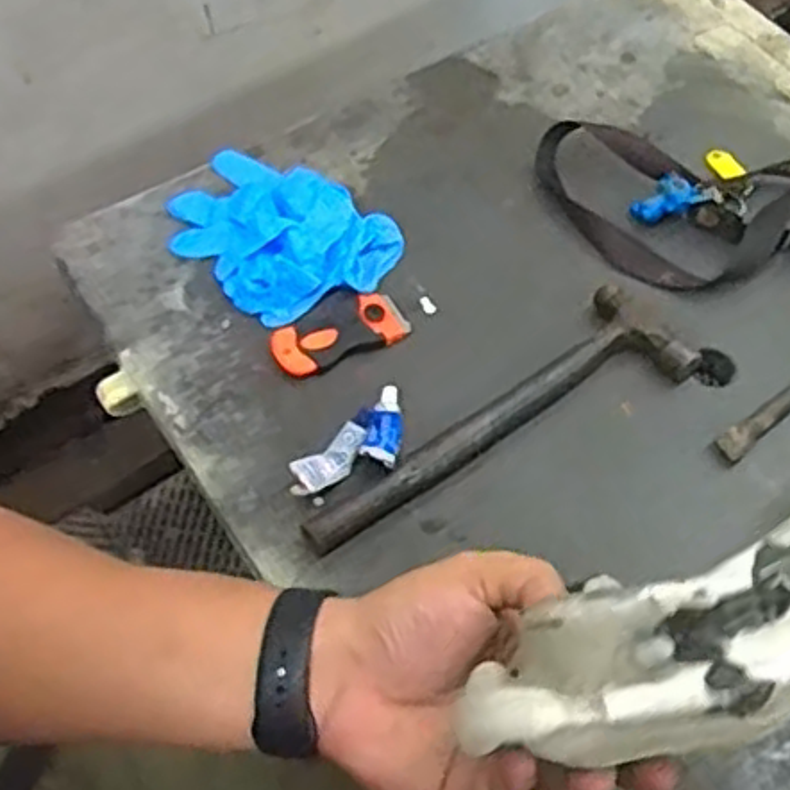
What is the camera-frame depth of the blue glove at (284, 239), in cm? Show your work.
Opposite edges: (212, 158), (378, 289)
True span across the line of sight ≈ 16.0 cm
Apparent span = √((378 − 212)² + (289 − 158)²) = 211 px
Focal length ≈ 1010 px
Depth = focal length × true span / apparent span = 1010 × 16.0 / 211 = 76.6 cm
